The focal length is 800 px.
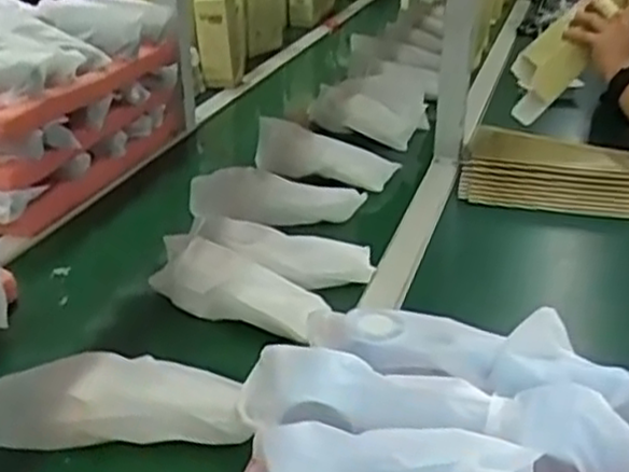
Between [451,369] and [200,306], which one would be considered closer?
[451,369]

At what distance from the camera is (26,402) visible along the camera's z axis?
0.592 metres

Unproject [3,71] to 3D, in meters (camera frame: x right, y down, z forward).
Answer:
(-0.342, -0.181, 0.874)

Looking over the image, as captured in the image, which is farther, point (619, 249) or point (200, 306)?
point (619, 249)

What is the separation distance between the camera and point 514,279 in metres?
1.096

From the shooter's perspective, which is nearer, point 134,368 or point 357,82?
point 134,368

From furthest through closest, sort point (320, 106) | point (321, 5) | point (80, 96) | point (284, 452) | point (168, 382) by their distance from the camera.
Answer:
1. point (321, 5)
2. point (320, 106)
3. point (80, 96)
4. point (168, 382)
5. point (284, 452)

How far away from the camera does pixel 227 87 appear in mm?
1509

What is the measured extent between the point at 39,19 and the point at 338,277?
1.785 feet

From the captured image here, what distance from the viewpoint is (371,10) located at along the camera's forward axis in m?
2.281

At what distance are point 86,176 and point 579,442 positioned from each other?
2.383ft

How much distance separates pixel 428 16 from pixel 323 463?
1578 millimetres

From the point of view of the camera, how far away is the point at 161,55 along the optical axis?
3.748ft

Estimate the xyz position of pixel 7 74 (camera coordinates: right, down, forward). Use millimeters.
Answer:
(-339, -177, 875)

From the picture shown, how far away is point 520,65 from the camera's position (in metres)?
1.334

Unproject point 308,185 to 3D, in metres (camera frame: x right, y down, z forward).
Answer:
(-0.008, -0.062, 1.003)

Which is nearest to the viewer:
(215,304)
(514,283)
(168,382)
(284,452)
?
(284,452)

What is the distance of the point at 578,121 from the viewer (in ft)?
5.084

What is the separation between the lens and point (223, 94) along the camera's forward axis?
4.925ft

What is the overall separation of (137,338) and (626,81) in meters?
0.903

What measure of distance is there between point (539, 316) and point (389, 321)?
0.383 feet

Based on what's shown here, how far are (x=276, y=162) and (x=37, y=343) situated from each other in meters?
0.404

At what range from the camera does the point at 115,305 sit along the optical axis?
1.092m
